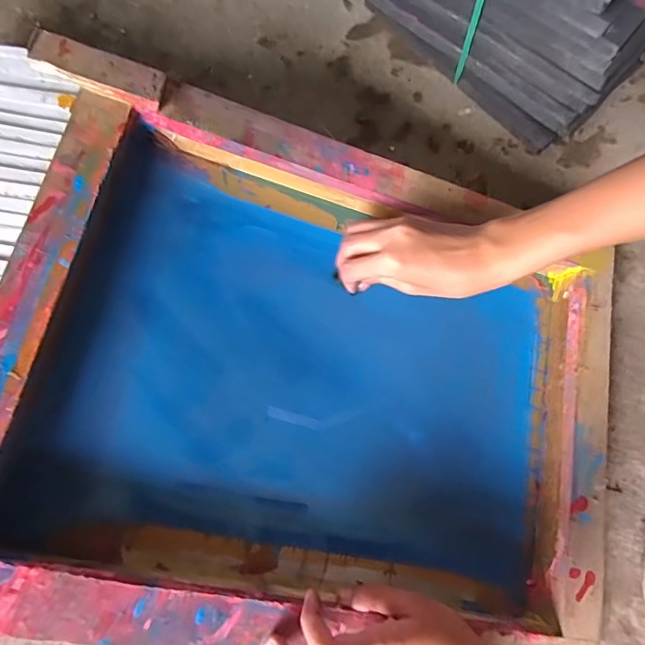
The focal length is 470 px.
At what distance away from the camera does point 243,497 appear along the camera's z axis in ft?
1.120

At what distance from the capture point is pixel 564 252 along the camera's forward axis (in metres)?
0.323

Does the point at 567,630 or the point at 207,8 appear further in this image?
the point at 207,8

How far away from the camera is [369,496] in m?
0.371

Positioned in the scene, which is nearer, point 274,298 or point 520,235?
point 520,235

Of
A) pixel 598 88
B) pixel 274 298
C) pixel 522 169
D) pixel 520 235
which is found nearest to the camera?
pixel 520 235

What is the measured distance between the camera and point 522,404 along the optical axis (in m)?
0.428

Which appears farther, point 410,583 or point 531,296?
point 531,296

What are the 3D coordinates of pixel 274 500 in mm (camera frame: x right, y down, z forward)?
(-35, 131, 347)

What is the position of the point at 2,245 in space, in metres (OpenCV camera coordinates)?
(-0.232, -0.056, 0.342)

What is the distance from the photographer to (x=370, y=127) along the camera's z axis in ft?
1.723

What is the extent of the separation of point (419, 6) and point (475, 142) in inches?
5.87

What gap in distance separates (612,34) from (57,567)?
56.2 centimetres

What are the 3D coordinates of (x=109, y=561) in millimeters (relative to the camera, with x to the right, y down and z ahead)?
(-140, 156, 309)

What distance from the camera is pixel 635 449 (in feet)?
1.409

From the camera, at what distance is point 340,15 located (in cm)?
57.3

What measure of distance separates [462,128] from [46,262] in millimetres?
443

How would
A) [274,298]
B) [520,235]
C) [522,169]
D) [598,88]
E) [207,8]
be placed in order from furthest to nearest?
[207,8]
[522,169]
[598,88]
[274,298]
[520,235]

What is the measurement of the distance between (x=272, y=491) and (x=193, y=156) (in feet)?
0.888

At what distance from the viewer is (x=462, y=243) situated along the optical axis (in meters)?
0.343

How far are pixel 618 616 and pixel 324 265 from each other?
0.382 meters

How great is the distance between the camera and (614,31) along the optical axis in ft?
1.281

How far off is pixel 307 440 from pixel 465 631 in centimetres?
16.3
